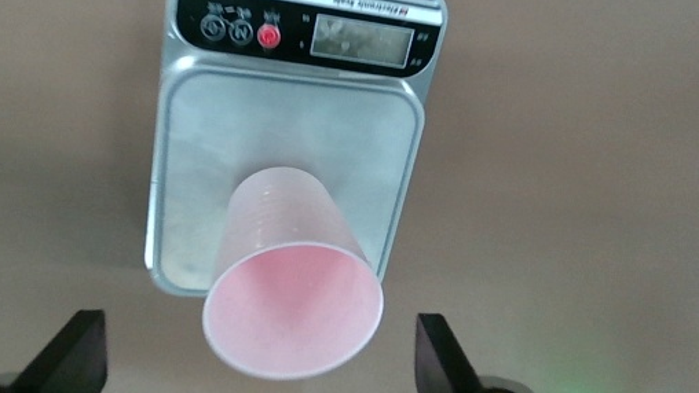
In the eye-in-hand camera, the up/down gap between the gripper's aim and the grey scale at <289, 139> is 43 mm up.
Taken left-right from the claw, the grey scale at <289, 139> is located 7 mm right.
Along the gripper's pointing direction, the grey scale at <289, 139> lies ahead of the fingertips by 131 mm.
